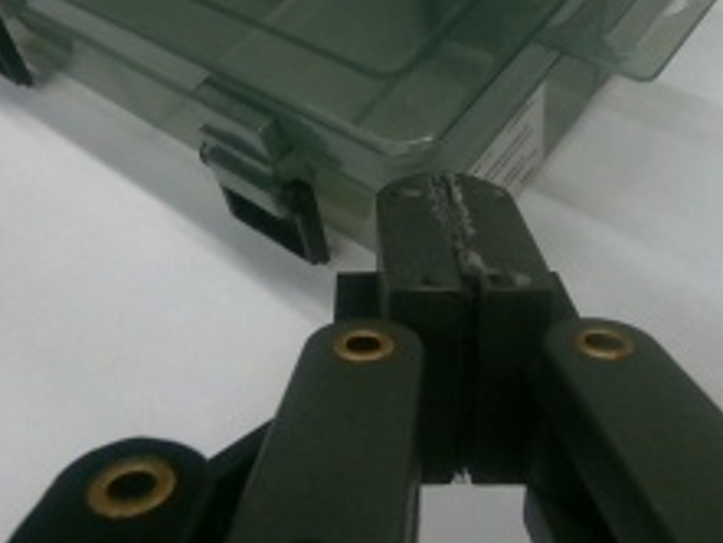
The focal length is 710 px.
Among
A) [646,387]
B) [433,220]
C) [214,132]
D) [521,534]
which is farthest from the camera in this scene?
[214,132]

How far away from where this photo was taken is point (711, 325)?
0.444 ft

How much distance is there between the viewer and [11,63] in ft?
0.67

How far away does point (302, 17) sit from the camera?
5.69 inches

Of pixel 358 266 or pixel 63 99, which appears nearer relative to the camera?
pixel 358 266

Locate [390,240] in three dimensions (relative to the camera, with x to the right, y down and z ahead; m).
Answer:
(0.004, -0.004, 0.088)

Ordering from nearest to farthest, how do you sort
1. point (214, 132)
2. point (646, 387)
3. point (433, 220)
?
point (646, 387), point (433, 220), point (214, 132)

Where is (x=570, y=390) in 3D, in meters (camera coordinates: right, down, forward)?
(0.020, 0.011, 0.067)

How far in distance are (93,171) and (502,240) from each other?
5.45 inches

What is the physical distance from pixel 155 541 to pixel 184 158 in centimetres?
14.4

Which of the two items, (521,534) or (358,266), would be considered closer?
(521,534)

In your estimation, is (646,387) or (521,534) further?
(521,534)

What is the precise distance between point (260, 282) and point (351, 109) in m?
0.05

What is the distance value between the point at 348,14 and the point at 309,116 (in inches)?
1.36

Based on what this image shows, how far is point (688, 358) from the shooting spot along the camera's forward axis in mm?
133

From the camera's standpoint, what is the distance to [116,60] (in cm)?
17.1

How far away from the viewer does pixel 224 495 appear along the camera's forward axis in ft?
0.21

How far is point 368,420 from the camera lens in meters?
0.06

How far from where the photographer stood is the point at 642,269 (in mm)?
145

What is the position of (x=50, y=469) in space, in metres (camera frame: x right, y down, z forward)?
(-0.063, 0.040, 0.146)

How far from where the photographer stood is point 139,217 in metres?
0.18

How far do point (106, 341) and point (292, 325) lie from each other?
0.04 meters

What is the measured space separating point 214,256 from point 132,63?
0.157 feet
